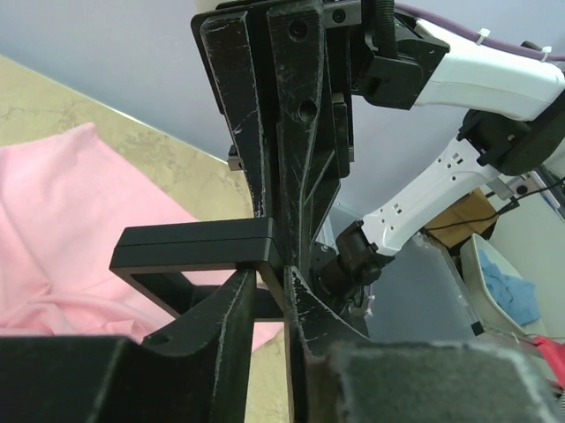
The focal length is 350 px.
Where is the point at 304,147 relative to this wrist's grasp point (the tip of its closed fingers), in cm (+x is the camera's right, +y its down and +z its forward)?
(1.5, -5.5, 0.8)

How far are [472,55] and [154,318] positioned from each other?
1.417ft

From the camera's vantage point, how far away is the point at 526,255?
2233 millimetres

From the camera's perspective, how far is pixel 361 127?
2.440 ft

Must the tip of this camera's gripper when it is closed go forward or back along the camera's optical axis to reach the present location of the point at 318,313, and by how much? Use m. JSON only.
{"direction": "back", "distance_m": 0.057}

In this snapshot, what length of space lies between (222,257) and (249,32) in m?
0.099

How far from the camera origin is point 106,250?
0.435 m

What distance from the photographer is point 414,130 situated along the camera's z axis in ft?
2.484

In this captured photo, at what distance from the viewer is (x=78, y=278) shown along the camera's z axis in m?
0.392

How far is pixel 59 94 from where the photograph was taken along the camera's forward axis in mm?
565

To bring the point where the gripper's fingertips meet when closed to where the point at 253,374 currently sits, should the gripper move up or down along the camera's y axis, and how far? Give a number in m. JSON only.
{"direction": "down", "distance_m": 0.184}

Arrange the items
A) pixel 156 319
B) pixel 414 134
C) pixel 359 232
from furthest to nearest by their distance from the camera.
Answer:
pixel 414 134
pixel 359 232
pixel 156 319

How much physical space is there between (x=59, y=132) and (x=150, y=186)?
152 mm

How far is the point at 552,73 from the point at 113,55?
2.122 ft

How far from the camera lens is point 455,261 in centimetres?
137.8

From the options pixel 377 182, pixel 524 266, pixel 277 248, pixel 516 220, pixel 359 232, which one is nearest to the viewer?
pixel 277 248

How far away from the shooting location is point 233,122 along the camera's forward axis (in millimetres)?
161

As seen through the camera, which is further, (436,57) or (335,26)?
(436,57)

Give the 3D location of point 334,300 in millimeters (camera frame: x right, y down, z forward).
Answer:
(81, 152, 609)

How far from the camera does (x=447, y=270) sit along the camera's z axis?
39.44 inches

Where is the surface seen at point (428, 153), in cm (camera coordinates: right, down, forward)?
(32.8, -14.2, 80.2)

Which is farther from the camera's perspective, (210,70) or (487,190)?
(487,190)

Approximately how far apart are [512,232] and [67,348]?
2.790 meters

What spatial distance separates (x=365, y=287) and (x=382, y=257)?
0.183m

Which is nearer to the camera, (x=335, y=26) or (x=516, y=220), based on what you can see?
(x=335, y=26)

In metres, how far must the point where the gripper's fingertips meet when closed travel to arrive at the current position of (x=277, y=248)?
0.013

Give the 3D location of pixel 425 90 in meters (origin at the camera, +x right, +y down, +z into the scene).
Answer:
(0.118, -0.107, 0.295)
